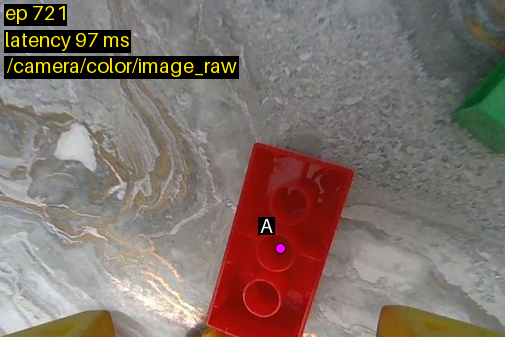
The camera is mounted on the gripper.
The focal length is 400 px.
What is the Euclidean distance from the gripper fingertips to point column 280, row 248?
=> About 1.5 in
